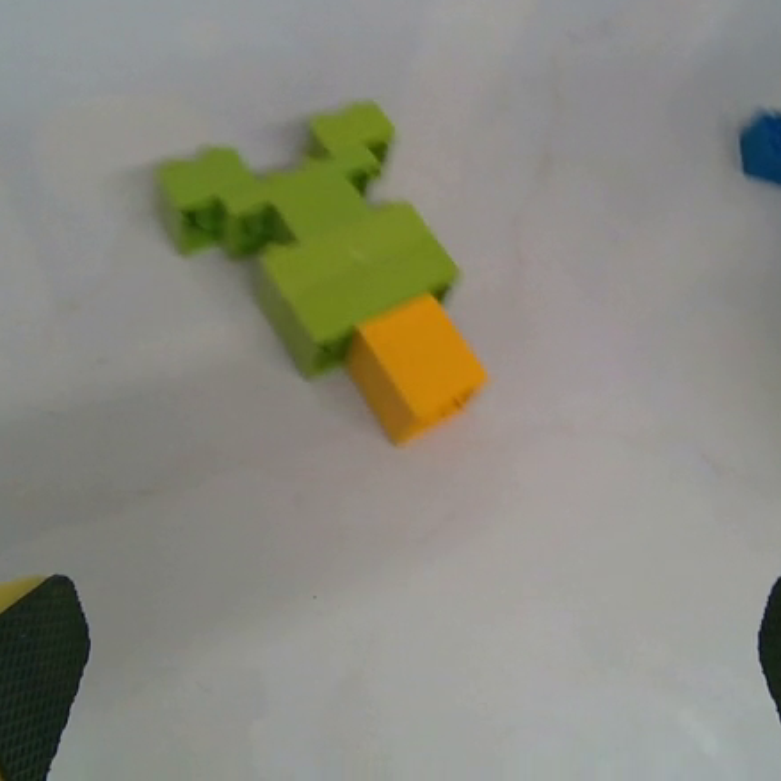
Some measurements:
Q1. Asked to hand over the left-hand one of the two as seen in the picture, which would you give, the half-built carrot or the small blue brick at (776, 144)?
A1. the half-built carrot

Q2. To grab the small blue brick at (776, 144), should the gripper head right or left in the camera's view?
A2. right

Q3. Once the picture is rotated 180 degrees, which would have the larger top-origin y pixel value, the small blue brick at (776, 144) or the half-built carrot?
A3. the small blue brick

